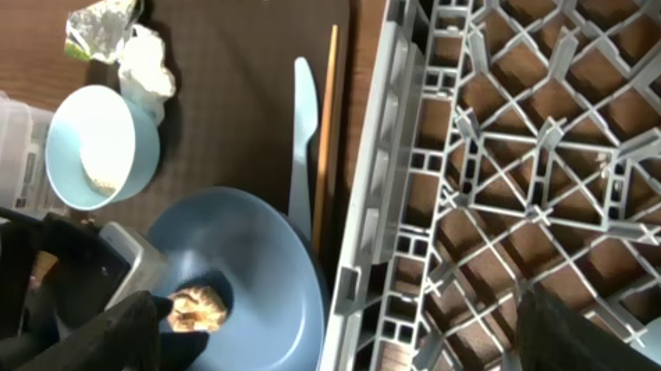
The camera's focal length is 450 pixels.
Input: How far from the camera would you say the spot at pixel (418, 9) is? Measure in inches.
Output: about 12.9 inches
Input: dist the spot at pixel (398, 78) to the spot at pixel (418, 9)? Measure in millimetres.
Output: about 62 millimetres
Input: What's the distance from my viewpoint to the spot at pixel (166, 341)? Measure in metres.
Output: about 0.313 metres
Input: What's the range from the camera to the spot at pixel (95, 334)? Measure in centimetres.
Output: about 7.4 centimetres
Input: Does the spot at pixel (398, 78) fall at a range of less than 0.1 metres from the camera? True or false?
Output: false
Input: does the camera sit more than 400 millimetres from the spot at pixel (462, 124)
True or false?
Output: false
